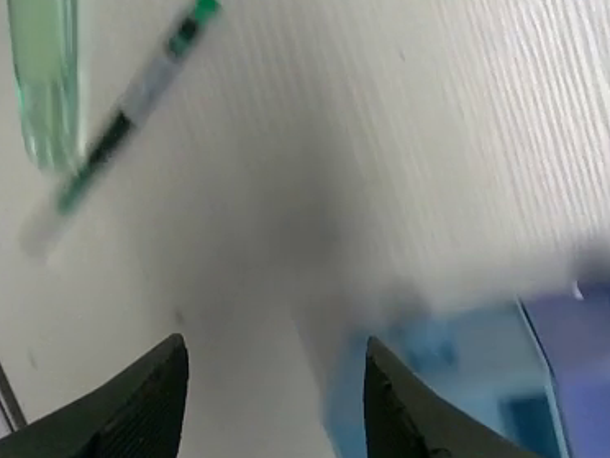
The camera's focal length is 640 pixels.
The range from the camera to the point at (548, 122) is 24.4 cm.
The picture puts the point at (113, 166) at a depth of 27.9 cm.
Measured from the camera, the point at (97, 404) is 9.9 cm away.
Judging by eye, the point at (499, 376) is 20.6 cm from the camera.
